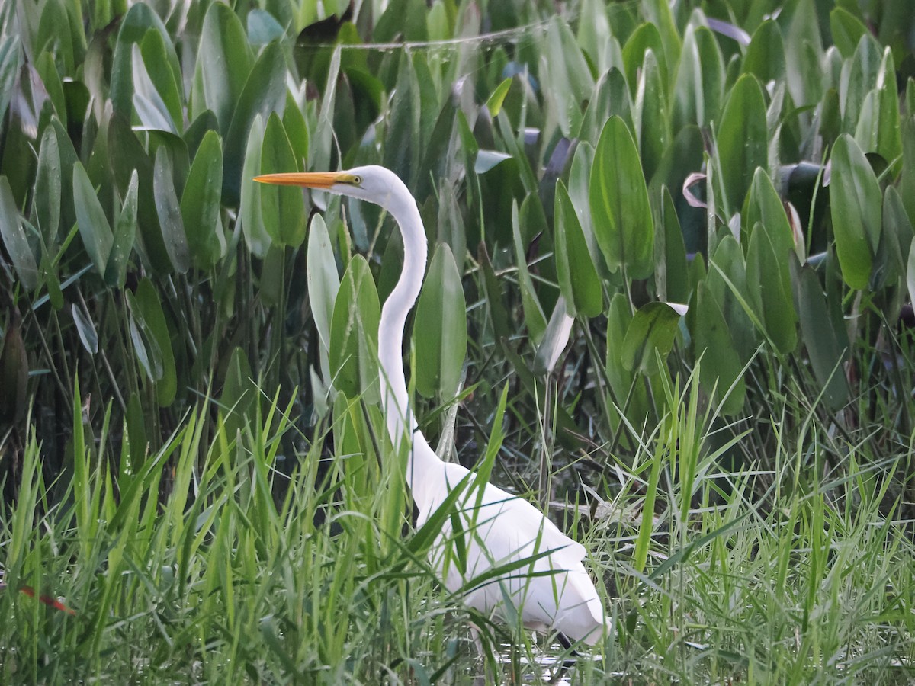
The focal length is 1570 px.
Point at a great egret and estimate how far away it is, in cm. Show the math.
Location: (430, 476)
Opposite edges: (331, 173), (544, 630)
Size in the image = √((544 − 331)² + (630 − 173)²) = 504 px
Physical size ≈ 58.0 cm
Distance = focal length × physical size ÷ size in the image = 1570 × 58.0 ÷ 504 = 180.7 cm
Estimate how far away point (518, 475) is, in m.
2.266
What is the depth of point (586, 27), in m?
2.601
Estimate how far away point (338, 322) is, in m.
1.944
